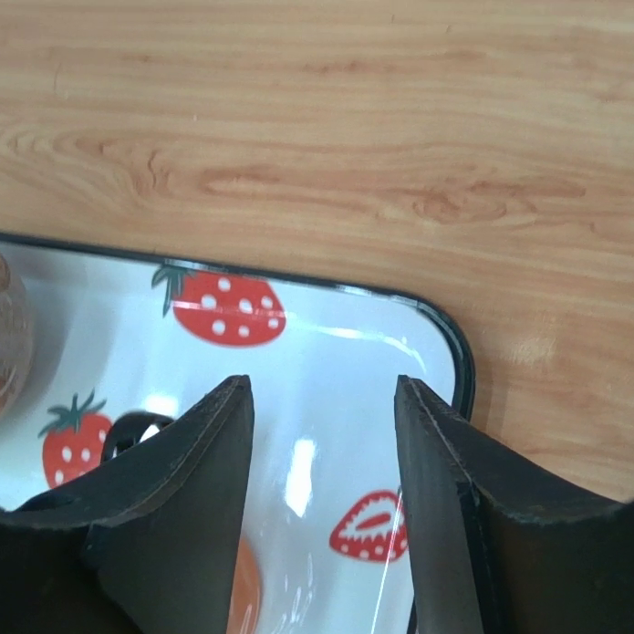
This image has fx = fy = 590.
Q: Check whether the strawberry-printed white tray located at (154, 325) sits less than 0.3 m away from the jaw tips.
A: yes
